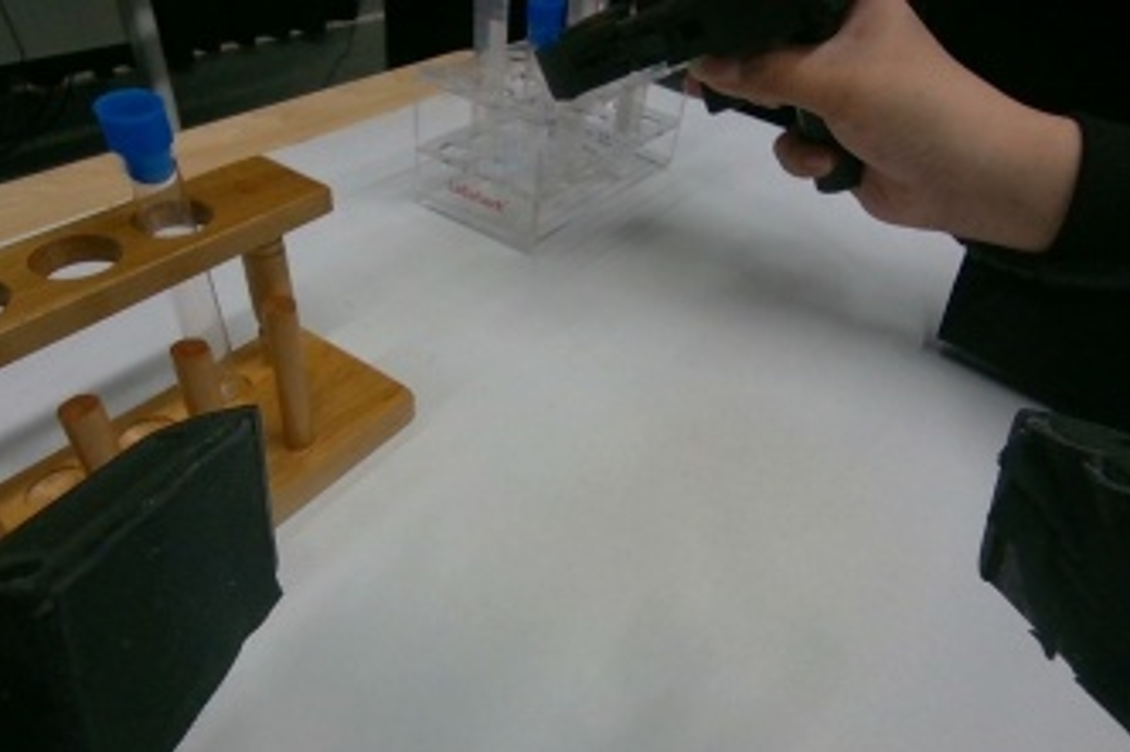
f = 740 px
In order to be centred horizontally, the wooden tube rack at column 291, row 376 would have to be shifted to the right.
The vertical direction in the picture that takes the blue cap at column 131, row 110 to the wooden tube rack at column 291, row 376 is down.
Horizontal centring requires the blue cap at column 131, row 110 to move toward the right.
